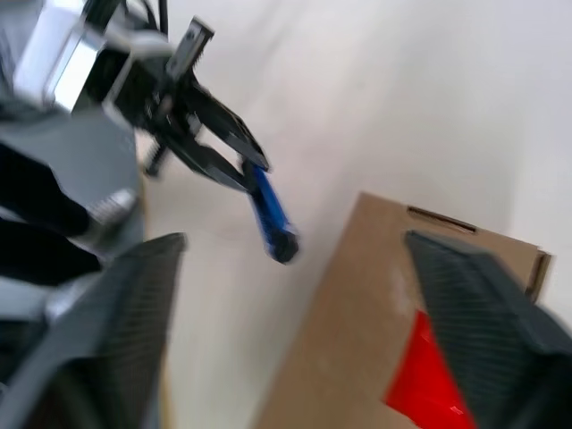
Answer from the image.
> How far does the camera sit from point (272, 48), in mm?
358 mm
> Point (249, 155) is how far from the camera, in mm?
206 mm
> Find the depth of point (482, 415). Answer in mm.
68 mm
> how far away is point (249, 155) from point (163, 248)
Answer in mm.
127 mm
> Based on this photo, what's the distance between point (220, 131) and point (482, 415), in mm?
183 mm
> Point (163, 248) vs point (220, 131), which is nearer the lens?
Point (163, 248)
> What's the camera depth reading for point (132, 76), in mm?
193 mm
